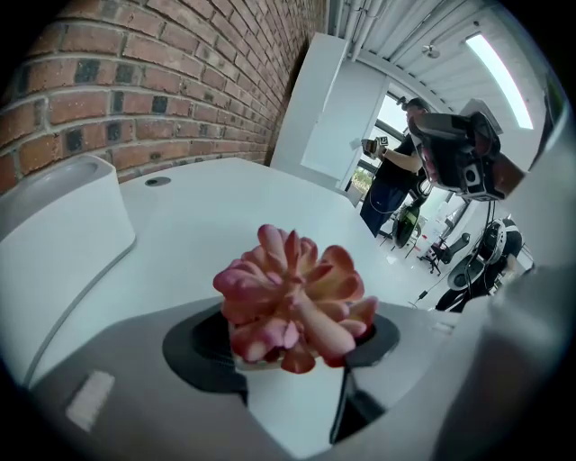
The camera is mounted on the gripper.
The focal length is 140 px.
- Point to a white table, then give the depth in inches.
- (225, 203), 9.3 inches
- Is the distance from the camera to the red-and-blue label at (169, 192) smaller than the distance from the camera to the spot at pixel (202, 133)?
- I don't see any red-and-blue label in this image.
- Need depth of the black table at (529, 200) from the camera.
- I don't see any black table in this image.
